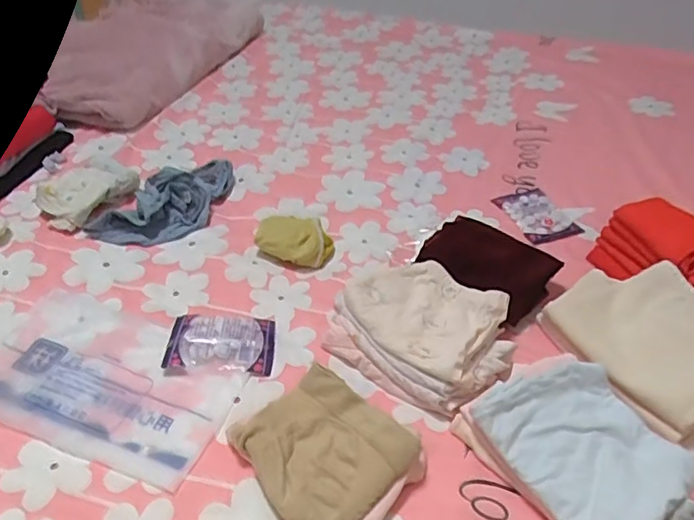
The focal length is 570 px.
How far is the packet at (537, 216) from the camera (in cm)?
81.1
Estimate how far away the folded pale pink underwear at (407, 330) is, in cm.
62.0
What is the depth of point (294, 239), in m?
0.723
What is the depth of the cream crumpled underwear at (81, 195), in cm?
79.7
